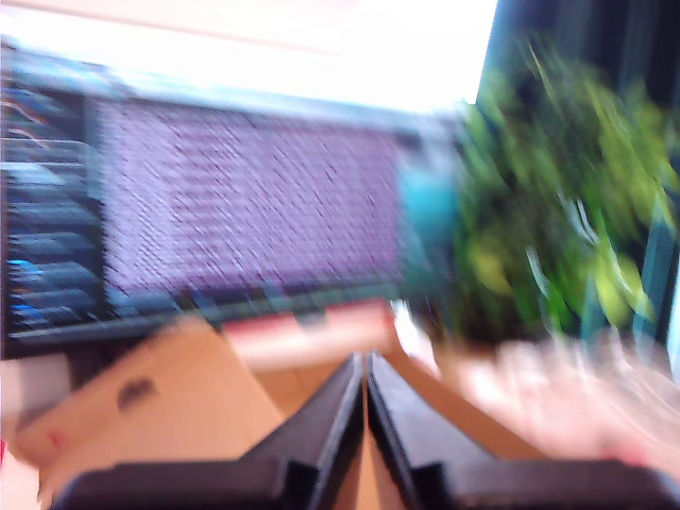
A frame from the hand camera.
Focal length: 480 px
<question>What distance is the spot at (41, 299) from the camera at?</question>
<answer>45.5 cm</answer>
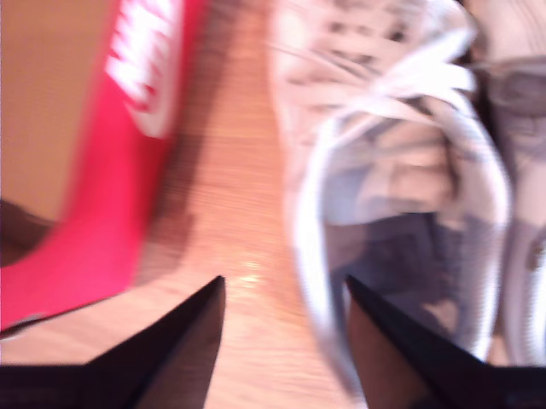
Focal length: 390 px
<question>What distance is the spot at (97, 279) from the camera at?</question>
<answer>23.8 cm</answer>
